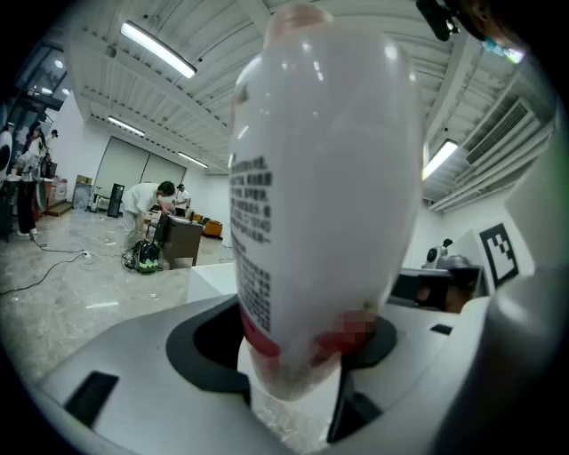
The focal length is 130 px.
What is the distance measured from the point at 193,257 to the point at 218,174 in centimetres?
476.2

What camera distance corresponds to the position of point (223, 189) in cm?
529.0

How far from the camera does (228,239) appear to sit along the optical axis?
13.973 ft

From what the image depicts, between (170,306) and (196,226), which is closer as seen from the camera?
(170,306)

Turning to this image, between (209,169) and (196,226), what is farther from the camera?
(209,169)

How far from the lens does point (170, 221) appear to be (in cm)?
182.6

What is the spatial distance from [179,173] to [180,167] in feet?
0.884

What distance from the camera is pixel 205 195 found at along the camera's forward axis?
550.9 centimetres

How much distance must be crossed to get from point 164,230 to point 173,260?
1.867ft

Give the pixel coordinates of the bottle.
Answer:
(320,195)

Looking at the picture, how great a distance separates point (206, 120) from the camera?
204.7cm

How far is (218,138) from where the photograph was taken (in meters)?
3.006

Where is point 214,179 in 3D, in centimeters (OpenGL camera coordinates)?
(-313.5, 222.6, -554.4)

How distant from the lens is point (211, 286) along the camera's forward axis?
802mm

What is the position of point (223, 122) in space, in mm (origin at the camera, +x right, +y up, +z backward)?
(-1300, 2300, -2332)

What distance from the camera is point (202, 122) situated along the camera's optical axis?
2.341 m

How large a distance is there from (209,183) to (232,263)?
5544mm
